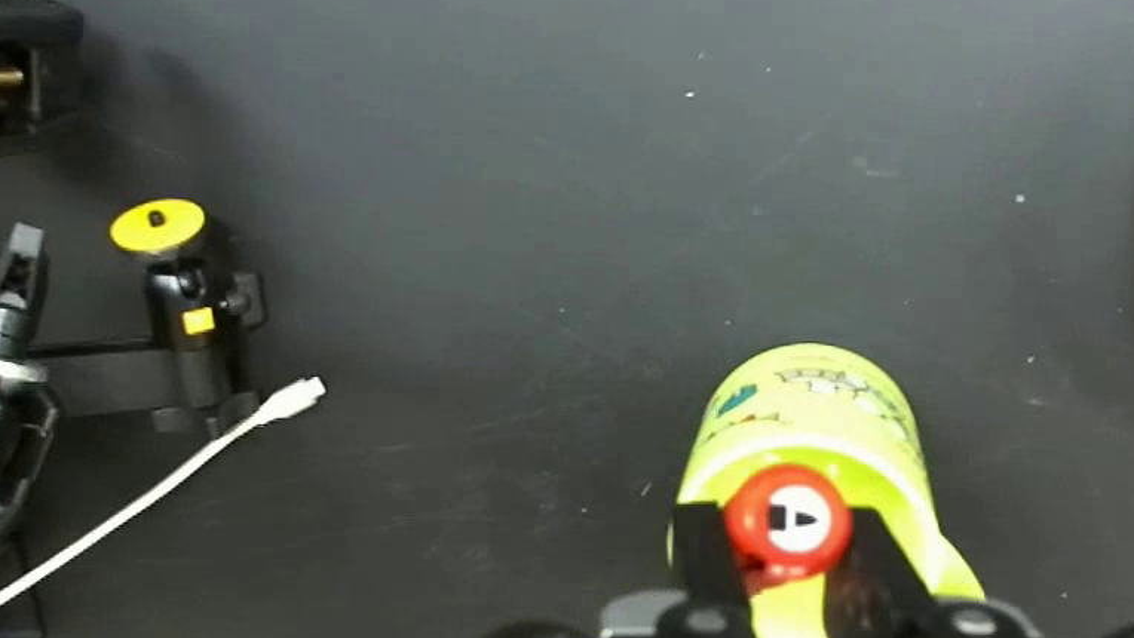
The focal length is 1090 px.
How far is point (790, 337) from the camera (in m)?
0.418
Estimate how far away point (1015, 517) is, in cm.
42.8
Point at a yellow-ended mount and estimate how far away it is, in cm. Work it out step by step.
Position in the image: (156, 227)
Edge pixels: (110, 227), (205, 227)
Size in the image = 205 − 110 = 95 px
Actual size ≈ 3.6 cm
Depth = focal length × actual size ÷ size in the image = 1090 × 3.6 ÷ 95 = 41.3 cm
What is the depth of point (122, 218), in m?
0.415
